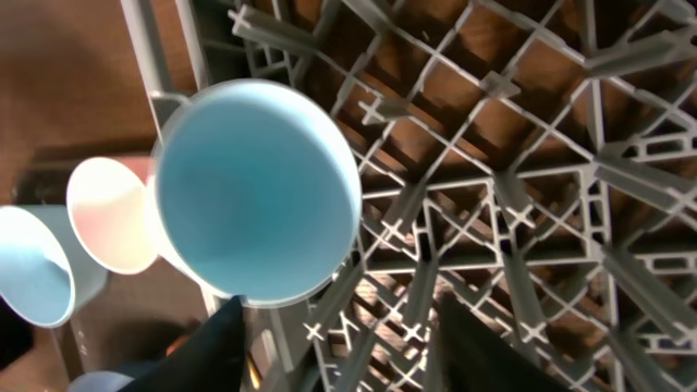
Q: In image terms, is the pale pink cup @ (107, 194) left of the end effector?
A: Yes
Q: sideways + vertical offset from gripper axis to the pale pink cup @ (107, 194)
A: Left by 16.6 centimetres; down by 3.0 centimetres
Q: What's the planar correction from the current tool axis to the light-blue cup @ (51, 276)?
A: Left by 31.4 centimetres; down by 16.3 centimetres
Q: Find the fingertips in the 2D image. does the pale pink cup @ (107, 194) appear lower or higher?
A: Higher
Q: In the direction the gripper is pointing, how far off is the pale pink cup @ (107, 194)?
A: ~14.9 centimetres
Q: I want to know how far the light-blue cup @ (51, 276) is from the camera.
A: ~37.2 centimetres
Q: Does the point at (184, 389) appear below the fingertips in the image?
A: Yes
